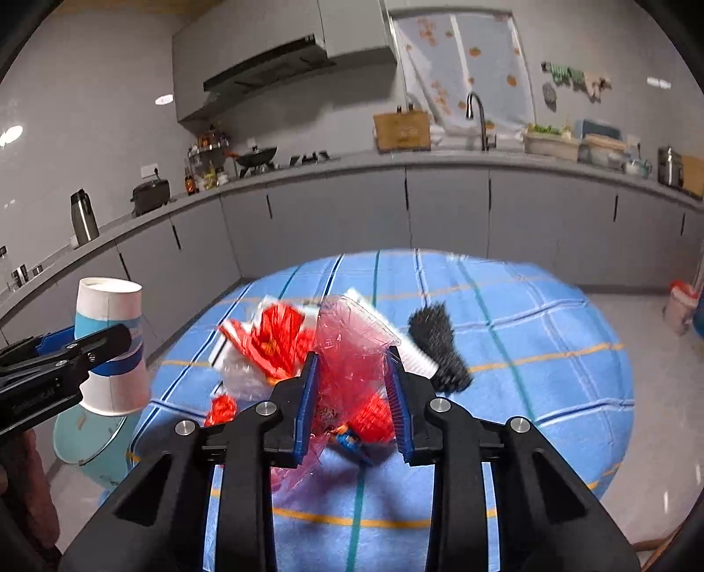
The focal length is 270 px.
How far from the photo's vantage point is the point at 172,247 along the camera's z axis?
1340mm

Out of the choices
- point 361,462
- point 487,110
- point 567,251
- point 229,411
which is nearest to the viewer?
point 361,462

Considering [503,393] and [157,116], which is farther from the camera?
[157,116]

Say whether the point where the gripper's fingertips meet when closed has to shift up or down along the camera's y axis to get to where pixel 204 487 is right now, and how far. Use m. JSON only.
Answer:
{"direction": "down", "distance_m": 0.021}

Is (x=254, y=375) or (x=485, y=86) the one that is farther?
(x=485, y=86)

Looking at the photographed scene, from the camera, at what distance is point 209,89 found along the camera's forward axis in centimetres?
135.5

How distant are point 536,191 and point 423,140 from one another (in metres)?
0.81

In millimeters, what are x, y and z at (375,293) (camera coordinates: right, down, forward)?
(43, 8, 429)

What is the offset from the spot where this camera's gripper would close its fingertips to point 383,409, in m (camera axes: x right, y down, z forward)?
(0.022, 0.044, 0.038)

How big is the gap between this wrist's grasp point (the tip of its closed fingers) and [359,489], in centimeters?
12.5

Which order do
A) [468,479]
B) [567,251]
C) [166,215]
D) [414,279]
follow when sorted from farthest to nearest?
[166,215] → [567,251] → [414,279] → [468,479]

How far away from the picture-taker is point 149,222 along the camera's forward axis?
1.17 metres

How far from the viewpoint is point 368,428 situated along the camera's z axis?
164 millimetres

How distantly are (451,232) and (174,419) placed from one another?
4.617 ft

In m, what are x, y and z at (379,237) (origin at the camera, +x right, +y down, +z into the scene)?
(0.175, -0.282, 1.488)

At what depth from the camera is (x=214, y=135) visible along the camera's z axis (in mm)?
1863

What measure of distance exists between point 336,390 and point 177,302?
1.64m

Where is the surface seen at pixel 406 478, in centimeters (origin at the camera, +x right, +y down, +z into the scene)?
(4.5, 14.7, 17.0)

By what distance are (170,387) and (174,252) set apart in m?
1.40

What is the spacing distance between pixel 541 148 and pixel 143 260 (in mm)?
2221

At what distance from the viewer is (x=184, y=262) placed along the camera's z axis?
4.711ft

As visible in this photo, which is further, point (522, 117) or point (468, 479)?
point (522, 117)

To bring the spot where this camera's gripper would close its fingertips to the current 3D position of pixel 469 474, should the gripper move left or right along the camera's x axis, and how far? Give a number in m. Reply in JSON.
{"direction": "right", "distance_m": 0.028}

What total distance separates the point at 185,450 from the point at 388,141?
188.4 cm

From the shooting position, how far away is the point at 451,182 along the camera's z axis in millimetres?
1214

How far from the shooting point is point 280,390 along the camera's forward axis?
9.2cm

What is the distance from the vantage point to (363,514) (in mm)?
145
